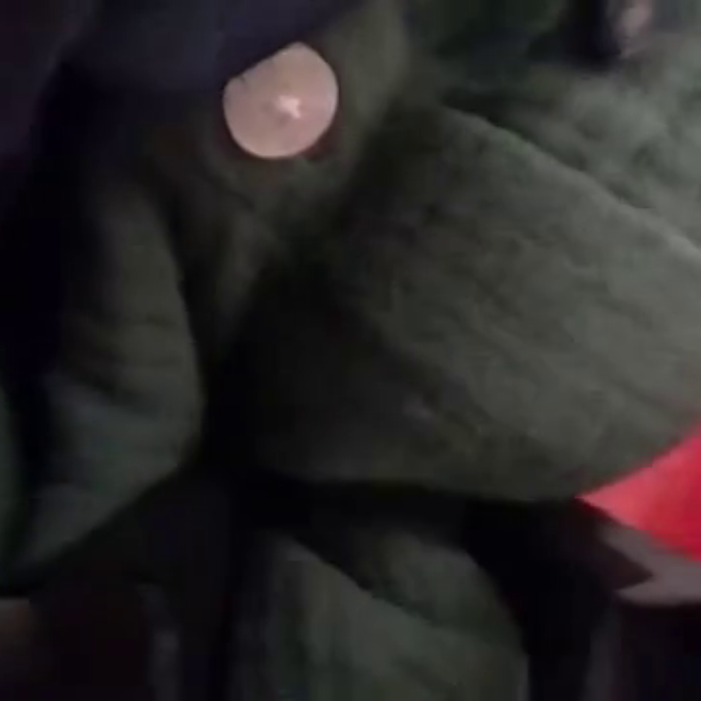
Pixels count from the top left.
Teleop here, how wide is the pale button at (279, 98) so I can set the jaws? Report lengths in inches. 0.6in
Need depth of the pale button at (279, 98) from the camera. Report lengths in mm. 79mm
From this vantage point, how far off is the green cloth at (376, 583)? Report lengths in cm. 7.5cm
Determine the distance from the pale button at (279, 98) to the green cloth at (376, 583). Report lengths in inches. 2.4in
